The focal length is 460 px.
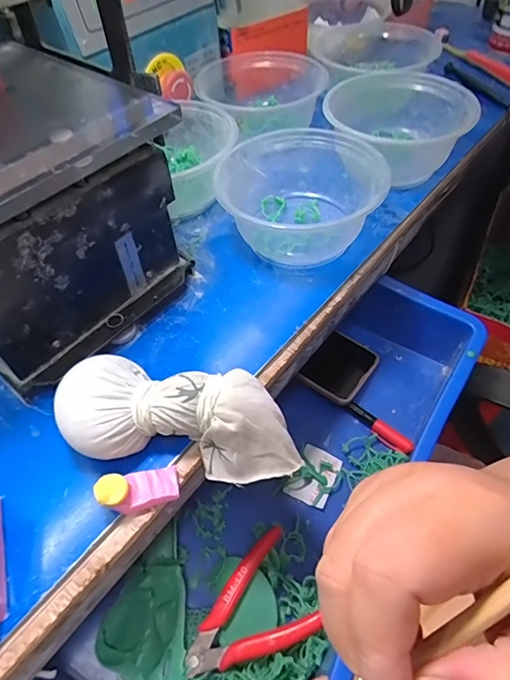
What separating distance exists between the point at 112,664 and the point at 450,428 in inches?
16.54

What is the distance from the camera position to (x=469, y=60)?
0.580m

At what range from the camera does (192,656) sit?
33.2 centimetres

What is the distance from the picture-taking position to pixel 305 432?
437 mm

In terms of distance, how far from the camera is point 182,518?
0.390 m

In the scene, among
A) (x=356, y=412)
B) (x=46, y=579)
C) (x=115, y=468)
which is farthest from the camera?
(x=356, y=412)

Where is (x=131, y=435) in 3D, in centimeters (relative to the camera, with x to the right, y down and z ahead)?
(-7.2, 5.5, 26.6)

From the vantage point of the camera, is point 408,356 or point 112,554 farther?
point 408,356

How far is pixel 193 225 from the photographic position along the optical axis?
420 millimetres

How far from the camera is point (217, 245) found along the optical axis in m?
0.402

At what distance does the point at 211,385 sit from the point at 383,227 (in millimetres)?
230

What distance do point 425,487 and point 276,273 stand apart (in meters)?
0.256

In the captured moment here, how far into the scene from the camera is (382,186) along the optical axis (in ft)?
1.137

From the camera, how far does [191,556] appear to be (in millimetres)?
373

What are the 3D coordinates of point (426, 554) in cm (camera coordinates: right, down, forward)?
(4.6, 5.7, 12.2)

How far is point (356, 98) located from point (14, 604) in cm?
48.5

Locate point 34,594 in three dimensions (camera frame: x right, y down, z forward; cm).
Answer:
(-11.6, 13.4, 24.0)

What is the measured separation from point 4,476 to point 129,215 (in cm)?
18.2

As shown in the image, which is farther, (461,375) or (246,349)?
(461,375)

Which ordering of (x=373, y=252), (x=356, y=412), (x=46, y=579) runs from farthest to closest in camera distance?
(x=356, y=412)
(x=373, y=252)
(x=46, y=579)

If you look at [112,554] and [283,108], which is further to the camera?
[283,108]

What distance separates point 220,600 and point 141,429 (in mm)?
170

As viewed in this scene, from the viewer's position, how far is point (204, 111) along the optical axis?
1.435 ft
